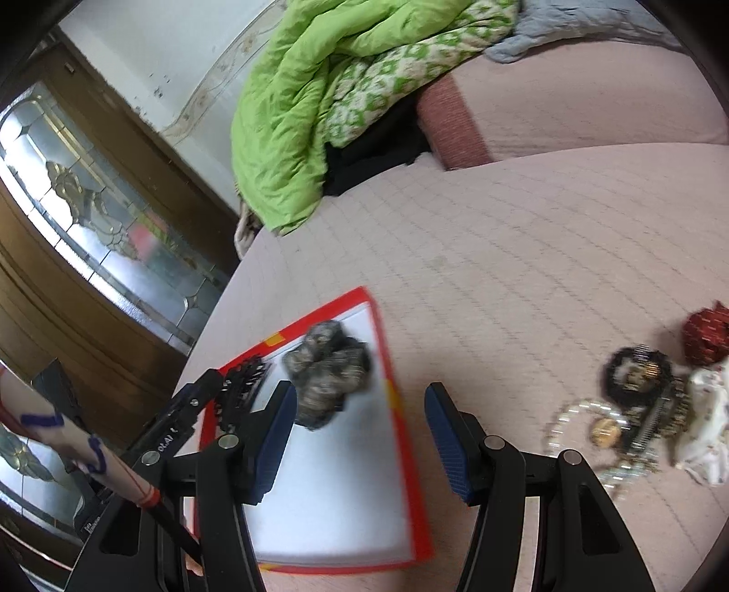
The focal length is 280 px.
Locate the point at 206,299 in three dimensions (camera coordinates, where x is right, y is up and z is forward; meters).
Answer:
(-0.578, 0.060, 0.943)

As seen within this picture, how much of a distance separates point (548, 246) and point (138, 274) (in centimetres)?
106.3

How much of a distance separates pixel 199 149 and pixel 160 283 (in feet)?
1.867

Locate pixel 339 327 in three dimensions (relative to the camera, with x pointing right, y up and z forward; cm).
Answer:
(-1.8, -1.1, 24.9)

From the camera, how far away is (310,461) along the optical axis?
8.96 inches

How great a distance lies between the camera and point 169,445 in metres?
0.129

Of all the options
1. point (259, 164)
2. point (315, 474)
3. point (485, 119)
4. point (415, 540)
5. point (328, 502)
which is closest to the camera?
point (415, 540)

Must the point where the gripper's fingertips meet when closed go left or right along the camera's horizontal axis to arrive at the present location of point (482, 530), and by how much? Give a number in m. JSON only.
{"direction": "right", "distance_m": 0.026}

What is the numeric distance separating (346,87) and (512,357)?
1.872 ft

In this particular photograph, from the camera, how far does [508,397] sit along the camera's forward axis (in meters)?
0.182

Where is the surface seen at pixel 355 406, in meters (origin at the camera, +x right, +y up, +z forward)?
(-0.004, -0.081, 0.241)

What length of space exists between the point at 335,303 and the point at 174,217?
90.7cm

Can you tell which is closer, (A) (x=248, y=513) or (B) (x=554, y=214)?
(A) (x=248, y=513)

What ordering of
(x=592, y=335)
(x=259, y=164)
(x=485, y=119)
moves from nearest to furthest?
(x=592, y=335) → (x=485, y=119) → (x=259, y=164)

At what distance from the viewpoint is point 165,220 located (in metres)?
0.798

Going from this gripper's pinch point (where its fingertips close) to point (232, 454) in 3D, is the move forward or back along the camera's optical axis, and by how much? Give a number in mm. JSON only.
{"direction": "back", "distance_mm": 60}

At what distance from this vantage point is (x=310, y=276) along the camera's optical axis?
445 millimetres

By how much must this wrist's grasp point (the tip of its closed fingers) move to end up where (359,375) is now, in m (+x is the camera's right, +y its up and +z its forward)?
(-0.002, -0.010, 0.087)

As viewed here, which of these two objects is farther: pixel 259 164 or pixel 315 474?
pixel 259 164

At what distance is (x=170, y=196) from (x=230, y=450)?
1.109 meters

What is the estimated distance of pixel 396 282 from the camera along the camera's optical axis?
1.064 feet

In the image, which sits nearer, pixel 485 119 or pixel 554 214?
pixel 554 214

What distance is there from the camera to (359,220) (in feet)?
1.491

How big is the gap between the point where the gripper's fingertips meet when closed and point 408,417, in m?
0.108

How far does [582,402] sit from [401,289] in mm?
221

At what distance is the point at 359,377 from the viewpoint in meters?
0.216

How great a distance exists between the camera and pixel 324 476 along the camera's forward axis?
8.32 inches
